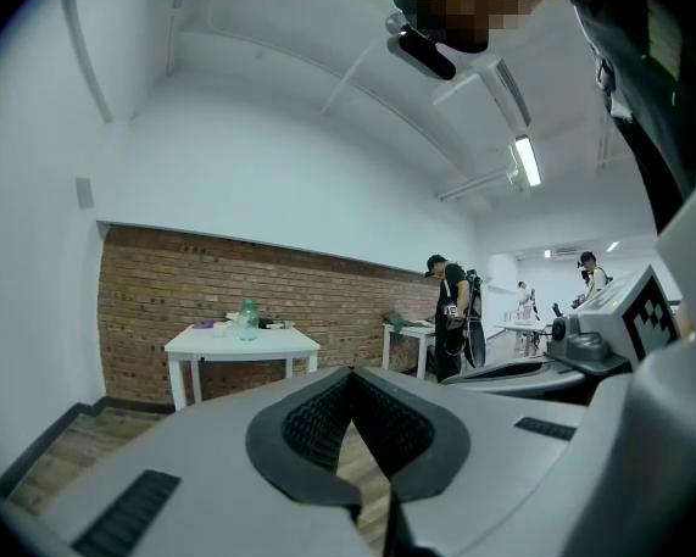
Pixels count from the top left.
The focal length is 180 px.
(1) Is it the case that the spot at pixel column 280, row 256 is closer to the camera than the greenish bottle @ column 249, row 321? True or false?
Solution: False
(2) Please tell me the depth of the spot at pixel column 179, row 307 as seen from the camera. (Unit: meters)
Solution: 1.086 meters
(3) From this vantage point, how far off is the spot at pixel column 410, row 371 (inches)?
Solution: 93.0 inches
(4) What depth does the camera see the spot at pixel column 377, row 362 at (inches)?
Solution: 81.8 inches
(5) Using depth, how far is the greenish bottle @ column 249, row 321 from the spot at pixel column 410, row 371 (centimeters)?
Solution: 226.5 centimeters
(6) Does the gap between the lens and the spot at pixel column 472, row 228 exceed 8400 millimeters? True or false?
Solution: False
